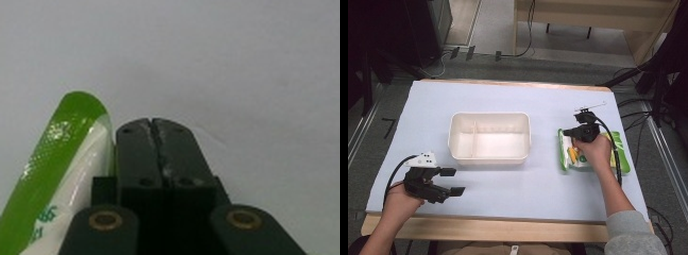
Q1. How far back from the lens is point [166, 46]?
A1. ~5.2 inches

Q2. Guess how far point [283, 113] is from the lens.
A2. ~4.7 inches

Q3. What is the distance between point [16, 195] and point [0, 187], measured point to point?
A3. ~0.9 inches

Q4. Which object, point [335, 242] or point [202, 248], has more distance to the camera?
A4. Point [335, 242]

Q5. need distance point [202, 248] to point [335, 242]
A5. ~1.8 inches

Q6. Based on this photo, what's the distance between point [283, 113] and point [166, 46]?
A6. ~1.6 inches

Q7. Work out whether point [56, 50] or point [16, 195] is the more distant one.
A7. Point [56, 50]

